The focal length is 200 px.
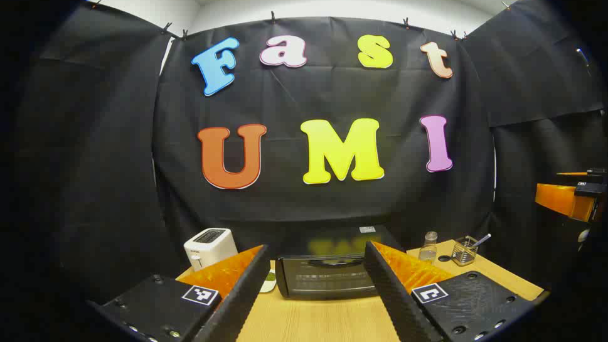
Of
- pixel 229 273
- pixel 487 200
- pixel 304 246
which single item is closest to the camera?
pixel 229 273

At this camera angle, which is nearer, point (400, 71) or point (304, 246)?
point (304, 246)

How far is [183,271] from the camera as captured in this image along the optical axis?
73.6cm

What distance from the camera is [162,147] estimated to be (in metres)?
0.693

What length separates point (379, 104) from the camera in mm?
762

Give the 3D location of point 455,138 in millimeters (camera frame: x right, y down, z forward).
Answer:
(700, -161, 722)

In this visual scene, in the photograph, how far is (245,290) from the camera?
0.090 meters

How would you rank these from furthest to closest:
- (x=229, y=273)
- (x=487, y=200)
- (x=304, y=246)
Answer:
(x=487, y=200), (x=304, y=246), (x=229, y=273)

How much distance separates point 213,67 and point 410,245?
129.1 cm

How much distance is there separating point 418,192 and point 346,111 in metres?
0.494

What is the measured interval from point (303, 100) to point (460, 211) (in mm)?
921

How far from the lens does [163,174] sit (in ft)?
2.323

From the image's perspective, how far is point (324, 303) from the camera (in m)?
0.429

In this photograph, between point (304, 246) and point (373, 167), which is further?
point (373, 167)

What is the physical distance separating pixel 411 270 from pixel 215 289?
0.356 ft

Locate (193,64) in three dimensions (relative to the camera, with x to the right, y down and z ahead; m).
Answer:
(-0.564, -0.585, 0.748)

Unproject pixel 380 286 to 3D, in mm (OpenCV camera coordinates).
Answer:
(46, 83, 99)

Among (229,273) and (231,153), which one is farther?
(231,153)

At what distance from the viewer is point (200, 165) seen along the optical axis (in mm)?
768

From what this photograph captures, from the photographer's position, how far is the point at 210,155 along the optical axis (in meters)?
0.765

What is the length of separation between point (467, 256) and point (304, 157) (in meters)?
0.738

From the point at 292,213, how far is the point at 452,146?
0.783m

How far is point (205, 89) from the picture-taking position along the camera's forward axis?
762 mm
